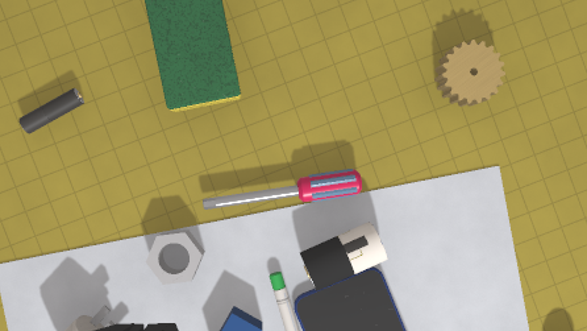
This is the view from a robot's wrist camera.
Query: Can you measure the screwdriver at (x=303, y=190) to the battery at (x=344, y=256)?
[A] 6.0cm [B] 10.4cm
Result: A
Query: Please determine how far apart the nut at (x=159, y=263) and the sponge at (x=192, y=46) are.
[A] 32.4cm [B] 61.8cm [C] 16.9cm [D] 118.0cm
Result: C
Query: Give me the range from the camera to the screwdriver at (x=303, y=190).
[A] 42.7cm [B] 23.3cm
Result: A
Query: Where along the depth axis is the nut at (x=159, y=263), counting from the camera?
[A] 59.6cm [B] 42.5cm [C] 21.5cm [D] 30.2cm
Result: B
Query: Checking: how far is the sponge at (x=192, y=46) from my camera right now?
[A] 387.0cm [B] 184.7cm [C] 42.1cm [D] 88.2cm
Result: C
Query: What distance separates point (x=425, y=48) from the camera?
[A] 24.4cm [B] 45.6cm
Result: B
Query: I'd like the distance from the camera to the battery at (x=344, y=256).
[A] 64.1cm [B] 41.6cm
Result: B
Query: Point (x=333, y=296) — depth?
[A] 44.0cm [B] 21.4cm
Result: A
